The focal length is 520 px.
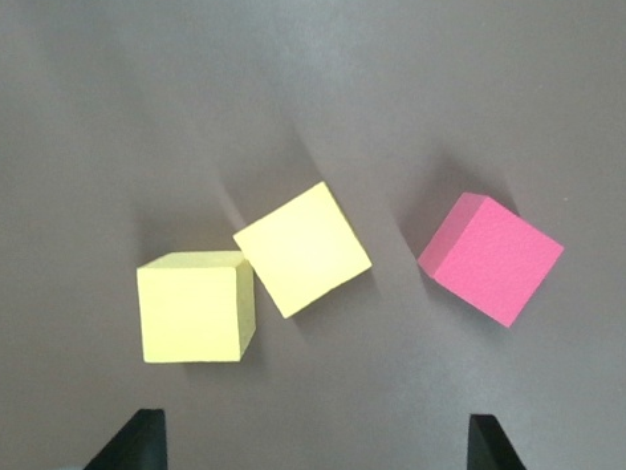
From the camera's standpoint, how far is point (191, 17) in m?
0.361

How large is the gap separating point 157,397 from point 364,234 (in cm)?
19.8

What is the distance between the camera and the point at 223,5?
359mm

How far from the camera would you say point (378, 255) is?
37.2 centimetres

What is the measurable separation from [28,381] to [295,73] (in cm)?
30.0

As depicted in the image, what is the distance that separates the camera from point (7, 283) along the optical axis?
1.269ft

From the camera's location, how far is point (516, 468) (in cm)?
11.5

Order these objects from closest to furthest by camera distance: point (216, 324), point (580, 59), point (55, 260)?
1. point (216, 324)
2. point (580, 59)
3. point (55, 260)

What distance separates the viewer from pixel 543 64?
352mm

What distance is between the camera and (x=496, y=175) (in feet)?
1.189

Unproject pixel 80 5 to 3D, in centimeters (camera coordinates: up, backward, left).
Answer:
(15.6, -36.4, 15.8)

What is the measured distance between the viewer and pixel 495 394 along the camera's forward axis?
37.9 cm

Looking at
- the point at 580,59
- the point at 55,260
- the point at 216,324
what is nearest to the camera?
the point at 216,324

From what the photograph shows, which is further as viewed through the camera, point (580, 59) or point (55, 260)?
point (55, 260)

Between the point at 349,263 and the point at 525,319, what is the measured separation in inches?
6.13

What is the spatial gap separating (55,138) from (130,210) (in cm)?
7.1

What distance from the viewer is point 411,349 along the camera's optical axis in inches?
14.90

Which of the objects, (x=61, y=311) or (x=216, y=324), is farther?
(x=61, y=311)

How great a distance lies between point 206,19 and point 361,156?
0.464ft

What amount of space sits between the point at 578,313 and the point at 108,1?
403 millimetres

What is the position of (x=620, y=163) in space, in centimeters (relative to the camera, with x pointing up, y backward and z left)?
(5.2, -35.7, -22.3)

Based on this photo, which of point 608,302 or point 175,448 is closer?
point 608,302

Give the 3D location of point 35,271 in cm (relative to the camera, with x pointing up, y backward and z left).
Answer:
(-2.7, -38.5, 20.1)
